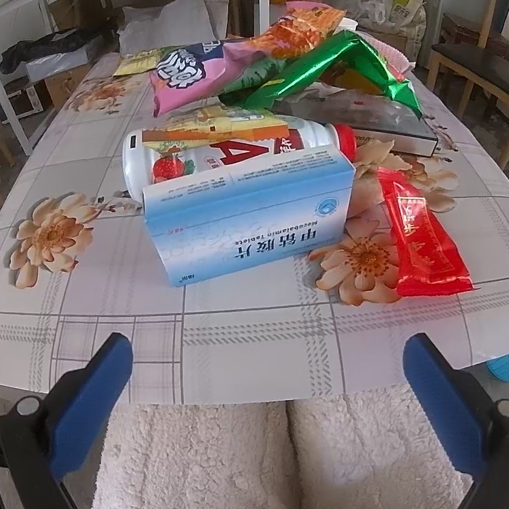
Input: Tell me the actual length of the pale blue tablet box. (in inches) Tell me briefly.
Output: Roughly 5.1 in.
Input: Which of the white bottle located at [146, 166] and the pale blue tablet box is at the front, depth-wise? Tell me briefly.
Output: It's the pale blue tablet box.
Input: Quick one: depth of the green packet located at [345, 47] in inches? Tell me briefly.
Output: The depth is 8.4 in.
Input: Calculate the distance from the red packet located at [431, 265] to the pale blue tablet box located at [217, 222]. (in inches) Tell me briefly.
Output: Close to 6.0 in.
